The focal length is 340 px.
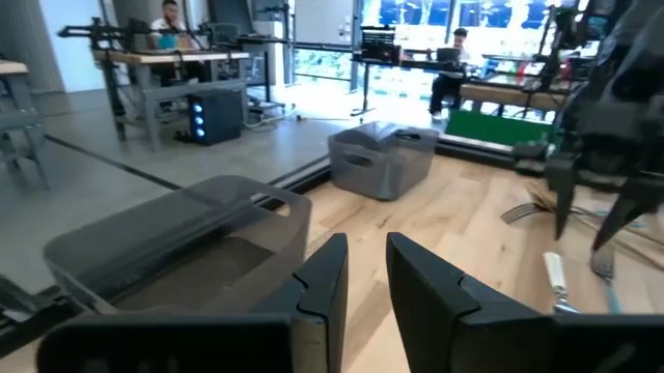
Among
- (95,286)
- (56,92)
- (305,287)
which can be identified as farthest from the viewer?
(56,92)

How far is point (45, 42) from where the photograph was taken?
4.206m

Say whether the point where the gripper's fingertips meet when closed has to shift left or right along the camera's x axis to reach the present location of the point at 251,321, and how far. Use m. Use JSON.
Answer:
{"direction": "left", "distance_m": 0.019}

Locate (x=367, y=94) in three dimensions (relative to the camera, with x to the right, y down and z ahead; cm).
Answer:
(39.9, -116.7, 412.8)

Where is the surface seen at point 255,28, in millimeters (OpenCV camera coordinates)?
(-944, -1916, 3968)

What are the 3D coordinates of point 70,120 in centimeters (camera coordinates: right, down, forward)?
(-312.9, -81.5, 392.4)

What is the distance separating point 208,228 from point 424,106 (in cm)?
386.0

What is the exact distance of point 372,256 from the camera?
402 millimetres

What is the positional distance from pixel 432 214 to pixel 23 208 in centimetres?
264.7

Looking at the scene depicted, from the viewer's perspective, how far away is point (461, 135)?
189.7 centimetres

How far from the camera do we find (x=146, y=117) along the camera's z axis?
115.41 inches

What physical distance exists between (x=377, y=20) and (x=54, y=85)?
14.107 ft

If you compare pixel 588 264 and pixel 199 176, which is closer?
pixel 588 264

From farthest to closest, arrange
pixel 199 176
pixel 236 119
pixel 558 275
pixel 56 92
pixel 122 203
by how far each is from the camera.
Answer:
pixel 56 92 > pixel 236 119 > pixel 199 176 > pixel 122 203 > pixel 558 275

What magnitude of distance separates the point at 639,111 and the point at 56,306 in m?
0.529

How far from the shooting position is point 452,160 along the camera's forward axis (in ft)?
2.390

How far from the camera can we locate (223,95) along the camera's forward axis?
125.60 inches

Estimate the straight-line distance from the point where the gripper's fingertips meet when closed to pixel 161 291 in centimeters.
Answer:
29.8

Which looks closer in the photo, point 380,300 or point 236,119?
point 380,300

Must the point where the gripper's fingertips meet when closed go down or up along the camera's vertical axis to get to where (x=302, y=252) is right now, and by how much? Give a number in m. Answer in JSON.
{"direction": "down", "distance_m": 0.045}

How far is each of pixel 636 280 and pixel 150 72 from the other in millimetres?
3362

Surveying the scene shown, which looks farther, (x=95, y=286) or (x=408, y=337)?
(x=95, y=286)

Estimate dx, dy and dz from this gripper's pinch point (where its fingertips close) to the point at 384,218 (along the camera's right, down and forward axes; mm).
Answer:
(61, 22, 377)

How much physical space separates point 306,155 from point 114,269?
2799 millimetres

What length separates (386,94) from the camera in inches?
163.19

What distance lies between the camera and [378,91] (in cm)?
417.9

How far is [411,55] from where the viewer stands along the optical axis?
142.23 inches
